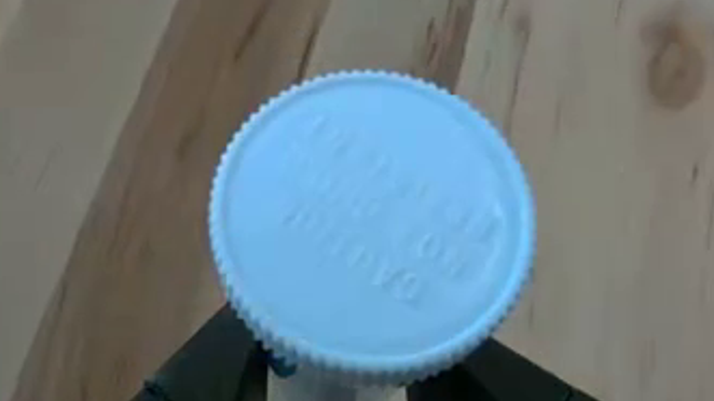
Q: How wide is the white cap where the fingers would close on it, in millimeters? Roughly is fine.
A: 31 millimeters
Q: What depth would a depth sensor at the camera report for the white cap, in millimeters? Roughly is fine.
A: 67 millimeters
